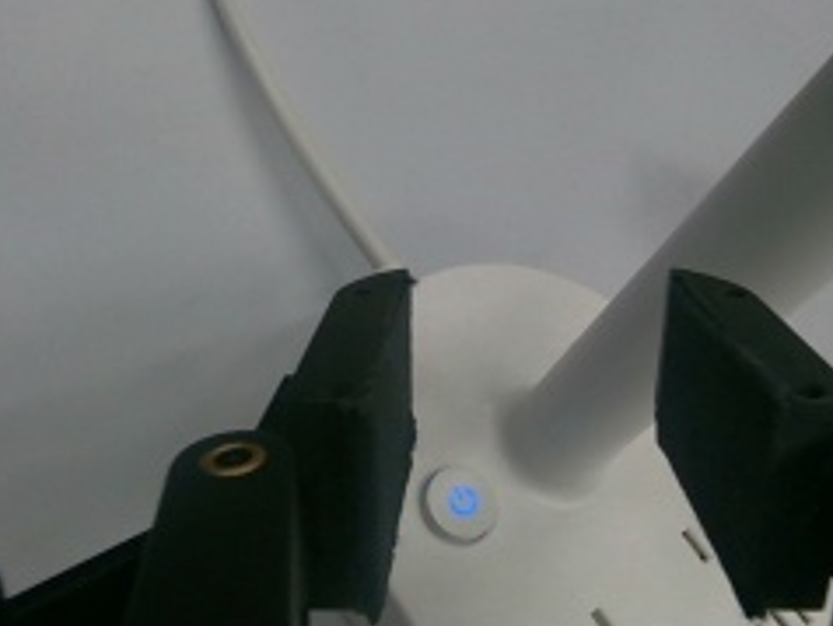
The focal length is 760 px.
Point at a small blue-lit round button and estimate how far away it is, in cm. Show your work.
Location: (456, 491)
Edge pixels: (431, 478), (485, 532)
Apparent size = √((485 − 431)² + (532 − 478)²) = 76 px
Real size ≈ 1.5 cm
Distance = focal length × real size ÷ apparent size = 760 × 1.5 ÷ 76 = 15.0 cm
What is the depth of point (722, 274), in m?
0.094
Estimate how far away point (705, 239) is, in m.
0.095
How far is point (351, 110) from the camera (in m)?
0.255
